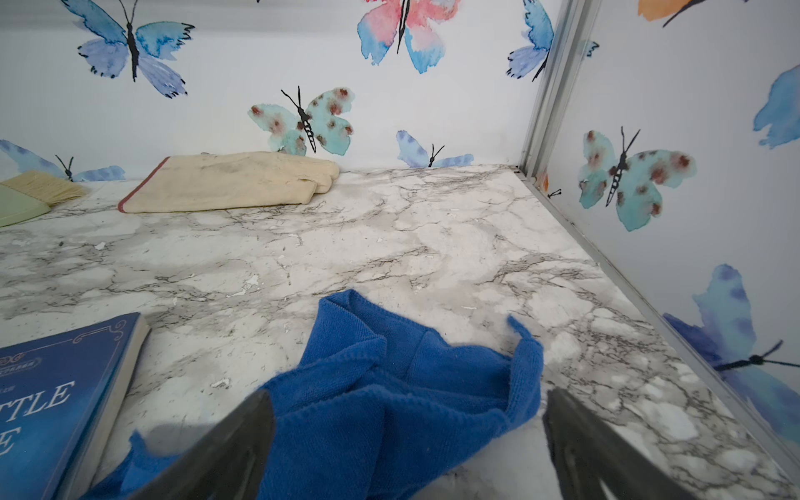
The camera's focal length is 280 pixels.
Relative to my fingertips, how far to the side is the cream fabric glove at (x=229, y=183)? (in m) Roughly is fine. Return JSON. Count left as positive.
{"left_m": 0.22}
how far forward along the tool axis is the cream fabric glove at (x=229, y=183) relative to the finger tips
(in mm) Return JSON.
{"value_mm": 294}
